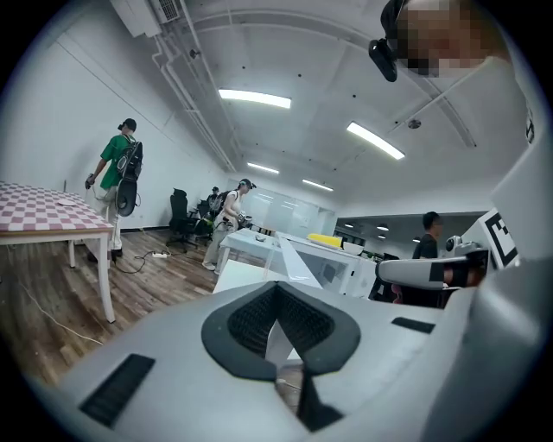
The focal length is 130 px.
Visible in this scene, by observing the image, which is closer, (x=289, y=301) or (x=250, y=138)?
(x=289, y=301)

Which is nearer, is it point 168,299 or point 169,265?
point 168,299

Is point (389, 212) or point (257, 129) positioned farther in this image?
point (257, 129)

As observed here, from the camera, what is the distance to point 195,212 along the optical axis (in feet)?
11.261

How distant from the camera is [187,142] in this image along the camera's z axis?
104.87 inches

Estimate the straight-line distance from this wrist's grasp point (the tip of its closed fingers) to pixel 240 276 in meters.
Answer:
0.565

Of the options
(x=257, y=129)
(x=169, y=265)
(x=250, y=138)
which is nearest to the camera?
(x=169, y=265)

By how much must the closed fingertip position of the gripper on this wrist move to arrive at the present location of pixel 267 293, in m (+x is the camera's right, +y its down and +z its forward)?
(-0.014, 0.004, -0.018)

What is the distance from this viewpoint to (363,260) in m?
0.457

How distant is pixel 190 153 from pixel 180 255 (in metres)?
2.692

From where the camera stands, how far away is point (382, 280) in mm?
121

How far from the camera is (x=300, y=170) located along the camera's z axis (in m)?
5.397

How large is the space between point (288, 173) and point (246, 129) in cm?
244.5

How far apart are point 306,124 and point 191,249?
402.3 cm

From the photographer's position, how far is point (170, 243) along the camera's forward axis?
2.199m

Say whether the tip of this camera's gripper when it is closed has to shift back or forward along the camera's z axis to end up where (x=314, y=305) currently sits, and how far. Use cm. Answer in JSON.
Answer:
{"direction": "back", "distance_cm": 4.2}

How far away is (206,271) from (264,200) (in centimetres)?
402.4

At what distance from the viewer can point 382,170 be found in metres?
3.349

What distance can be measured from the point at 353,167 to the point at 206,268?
16.720 ft

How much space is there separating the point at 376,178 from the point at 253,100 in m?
4.419

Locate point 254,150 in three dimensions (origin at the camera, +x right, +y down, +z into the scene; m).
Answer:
(-0.868, -2.884, 5.095)

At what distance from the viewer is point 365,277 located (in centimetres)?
44.2

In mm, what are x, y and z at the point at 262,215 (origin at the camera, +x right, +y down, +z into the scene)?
(-543, -149, 5466)

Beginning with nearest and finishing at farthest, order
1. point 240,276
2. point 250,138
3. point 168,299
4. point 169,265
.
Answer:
1. point 240,276
2. point 168,299
3. point 169,265
4. point 250,138

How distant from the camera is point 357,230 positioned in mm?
5081

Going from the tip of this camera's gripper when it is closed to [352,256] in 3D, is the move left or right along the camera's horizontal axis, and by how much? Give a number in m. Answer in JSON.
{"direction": "right", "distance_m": 0.305}

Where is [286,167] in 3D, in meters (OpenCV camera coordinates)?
(0.490, -2.253, 5.412)
